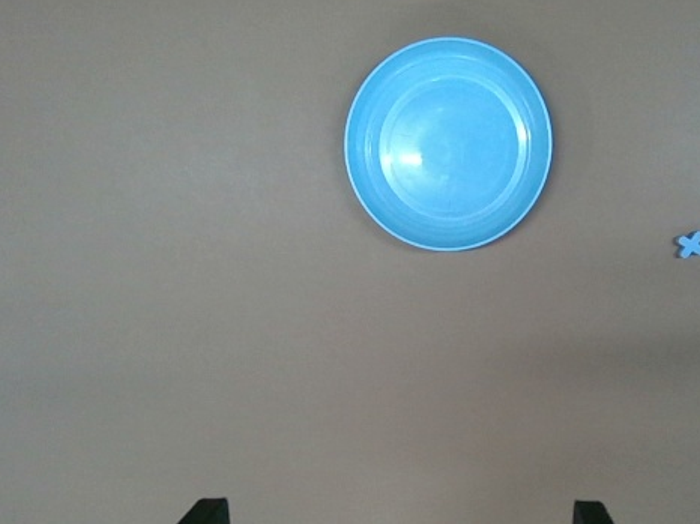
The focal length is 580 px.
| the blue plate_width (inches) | 7.7 |
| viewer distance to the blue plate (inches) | 22.5 |
